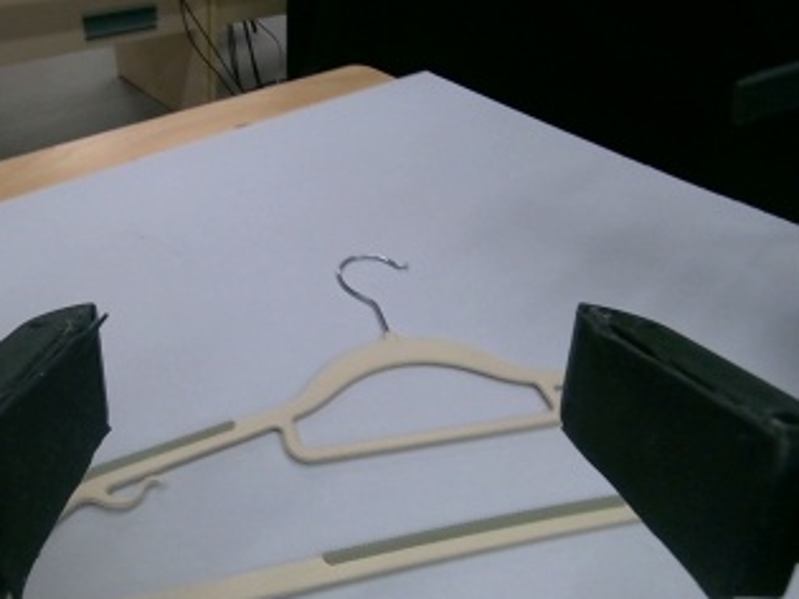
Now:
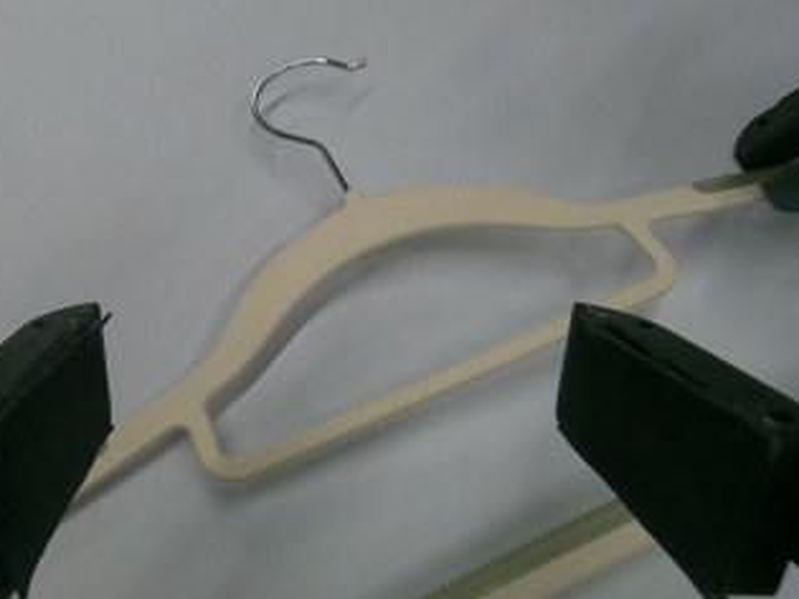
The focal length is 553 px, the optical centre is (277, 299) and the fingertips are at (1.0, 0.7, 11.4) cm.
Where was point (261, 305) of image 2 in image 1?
[330, 378]
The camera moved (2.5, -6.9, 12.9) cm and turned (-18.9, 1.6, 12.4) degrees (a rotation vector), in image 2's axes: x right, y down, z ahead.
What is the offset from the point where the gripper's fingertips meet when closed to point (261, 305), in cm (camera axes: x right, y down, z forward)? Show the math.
Same point in image 1: (330, 378)
Lens distortion: small
With the camera's turn undone = (330, 378) rotated by (18.9, -1.6, -12.4) degrees = (311, 183)
Disparity in y = 183 - 305 = -122 px
Pixels from centre = 183 - 299 = -116 px
Depth = (focal length · move down - pixels from centre · move ahead) / disparity = (553 · (-6.9) - (-116) · 12.9) / (-122) = (-3815.7 - (-1496.4)) / (-122) = -2319.3 / (-122) = 19.0 cm
Right of the camera = (x - centre x) · depth / focal length = (261 - 277) · 19.0 / 553 = -0.5 cm
Down from the camera = (y - centre y) · depth / focal length = (305 - 299) · 19.0 / 553 = 0.2 cm
Offset = (right, down, depth) - fingertips = (-0.5, 0.2, 19.0) - (1.0, 0.7, 11.4) = (-1.5, -0.5, 7.6) cm
Between the fingers? no
